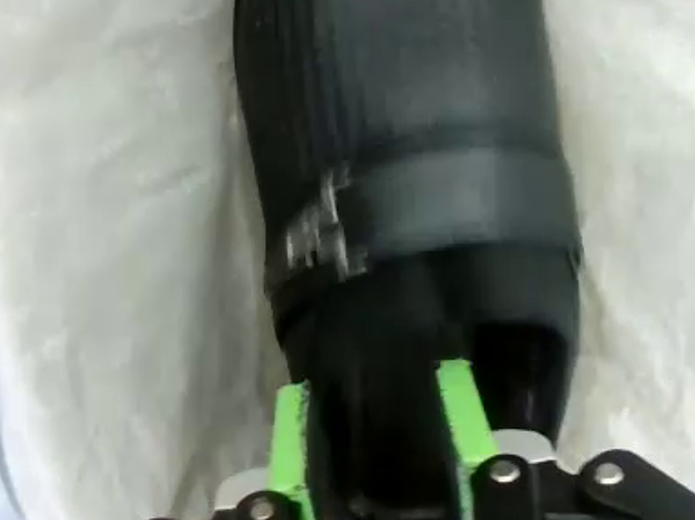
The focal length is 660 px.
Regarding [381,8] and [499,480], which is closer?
[499,480]

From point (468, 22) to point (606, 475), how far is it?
10.0 cm

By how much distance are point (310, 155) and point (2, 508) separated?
144.4 centimetres

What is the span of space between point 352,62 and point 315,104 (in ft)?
0.040

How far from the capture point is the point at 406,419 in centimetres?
13.6

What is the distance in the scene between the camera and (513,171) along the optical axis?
0.138 metres

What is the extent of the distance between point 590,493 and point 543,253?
5.9 centimetres

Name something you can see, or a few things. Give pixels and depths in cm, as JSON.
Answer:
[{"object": "black shoe", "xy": [406, 122], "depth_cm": 13.7}]

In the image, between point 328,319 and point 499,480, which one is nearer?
point 499,480

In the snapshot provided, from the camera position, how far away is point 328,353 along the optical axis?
141 millimetres

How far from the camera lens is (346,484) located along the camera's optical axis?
139 mm

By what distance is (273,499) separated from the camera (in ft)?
0.332

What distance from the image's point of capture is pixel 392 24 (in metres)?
0.139

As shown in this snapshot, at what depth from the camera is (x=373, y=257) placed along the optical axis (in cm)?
13.6

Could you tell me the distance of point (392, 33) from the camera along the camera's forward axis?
0.455 ft

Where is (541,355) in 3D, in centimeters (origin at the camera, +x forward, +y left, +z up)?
(14.4, -4.4, -2.2)

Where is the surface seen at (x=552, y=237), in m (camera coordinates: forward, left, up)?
(0.141, -0.045, 0.005)
